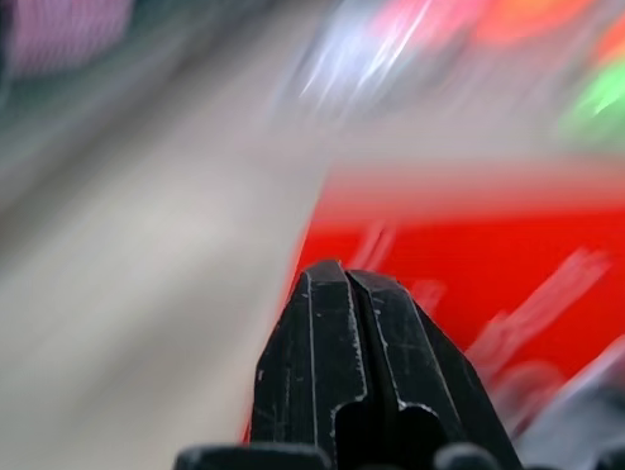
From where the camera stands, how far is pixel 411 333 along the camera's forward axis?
0.234ft

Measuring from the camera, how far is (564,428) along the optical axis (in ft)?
0.417

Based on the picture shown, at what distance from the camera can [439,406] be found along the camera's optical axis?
6.1 cm

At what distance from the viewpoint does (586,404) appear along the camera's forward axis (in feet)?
0.422

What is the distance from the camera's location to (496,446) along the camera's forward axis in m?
0.059

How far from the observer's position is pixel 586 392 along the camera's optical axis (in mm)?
130

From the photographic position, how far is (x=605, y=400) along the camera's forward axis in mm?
128

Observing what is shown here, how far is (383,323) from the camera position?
7.3 centimetres

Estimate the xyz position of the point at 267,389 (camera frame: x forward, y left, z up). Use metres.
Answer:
(0.066, 0.006, -0.021)

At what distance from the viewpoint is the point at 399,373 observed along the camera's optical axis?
0.212ft

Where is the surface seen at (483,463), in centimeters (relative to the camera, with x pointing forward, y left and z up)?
(5.1, -1.8, -2.4)
